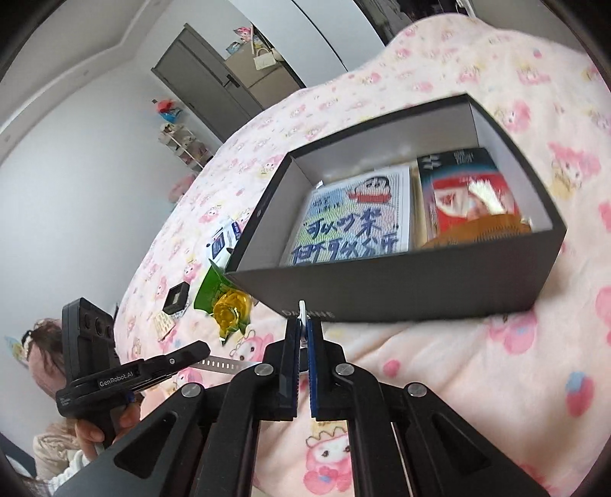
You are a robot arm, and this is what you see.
- the spot at (x=195, y=186) behind the box at (x=420, y=294) (depth) (centimetres): 95.9
- Euclidean distance the spot at (x=175, y=133) to the box at (x=420, y=294) (centimetres): 295.1
- camera-to-spot at (x=285, y=228) distance (centimetres): 32.7
- more remote of the spot at (x=318, y=124) and the spot at (x=175, y=133): spot at (x=175, y=133)
- camera depth of the spot at (x=479, y=119) (centimetres): 17.6
